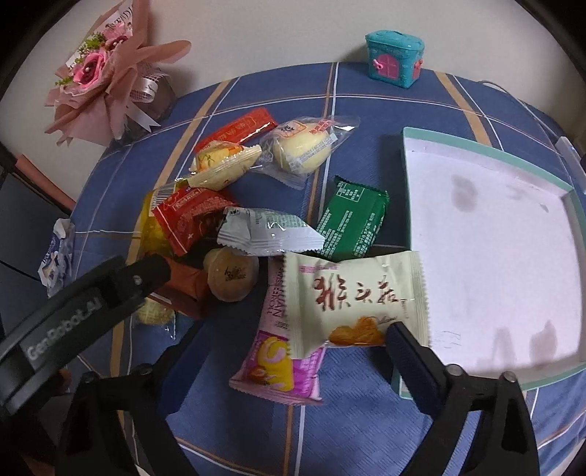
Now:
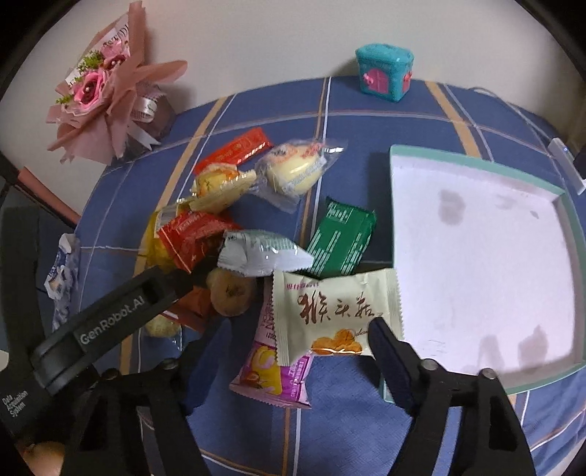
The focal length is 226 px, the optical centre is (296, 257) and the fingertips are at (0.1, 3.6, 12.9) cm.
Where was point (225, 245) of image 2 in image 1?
[226, 220]
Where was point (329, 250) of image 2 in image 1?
[340, 231]
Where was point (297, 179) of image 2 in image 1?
[305, 155]
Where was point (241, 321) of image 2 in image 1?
[242, 307]
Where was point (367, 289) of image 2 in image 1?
[389, 272]
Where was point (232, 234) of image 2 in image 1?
[234, 209]
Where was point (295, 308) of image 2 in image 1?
[310, 293]
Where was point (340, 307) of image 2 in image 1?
[361, 292]
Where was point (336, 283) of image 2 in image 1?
[356, 265]
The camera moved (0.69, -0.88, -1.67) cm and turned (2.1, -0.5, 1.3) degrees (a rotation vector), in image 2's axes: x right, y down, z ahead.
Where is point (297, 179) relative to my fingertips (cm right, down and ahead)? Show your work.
In image 1: (305, 155)
Lens distortion: too large to triangulate
Depth ≈ 19.6 cm
Right of the camera ≈ 0.0 cm
Down from the camera ≈ -7.1 cm
Offset = (right, down, depth) - fingertips = (0.0, -7.1, 19.6) - (0.1, 3.6, 12.9) = (-0.1, -10.7, 6.7) cm
Would closing now pinch that exact spot? no
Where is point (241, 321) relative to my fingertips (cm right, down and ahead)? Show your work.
In image 1: (242, 307)
Lens distortion: small
Corrected for the turn = (242, 307) rotated by (-2.1, 0.5, -1.3) degrees = (245, 317)
Disparity in x = 245 - 241 = 4 px, too small to triangulate
Depth ≈ 19.6 cm
Right of the camera ≈ -5.0 cm
Down from the camera ≈ 5.8 cm
Offset = (right, down, depth) - fingertips = (-5.0, 5.8, 19.6) - (0.1, 3.6, 12.9) = (-5.1, 2.2, 6.7) cm
Would closing now pinch that exact spot? no
